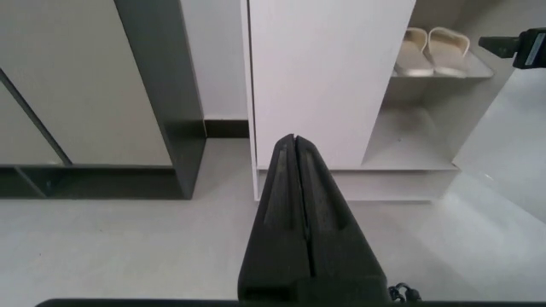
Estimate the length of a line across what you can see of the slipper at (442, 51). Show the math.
Actual size: about 7.7 cm
Edge pixels: (427, 50), (465, 53)
Size in pixels = sqrt((465 - 427)^2 + (53 - 50)^2) = 38 px
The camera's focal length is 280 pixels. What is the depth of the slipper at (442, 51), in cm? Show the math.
Distance = focal length * actual size / size in pixels = 280 * 7.7 / 38 = 56.7 cm
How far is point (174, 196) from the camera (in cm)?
70.1
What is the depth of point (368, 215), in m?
0.686
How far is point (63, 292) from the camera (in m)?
0.555
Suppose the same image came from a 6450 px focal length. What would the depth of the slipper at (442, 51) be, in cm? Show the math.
Distance = focal length * actual size / size in pixels = 6450 * 7.7 / 38 = 1307.0 cm
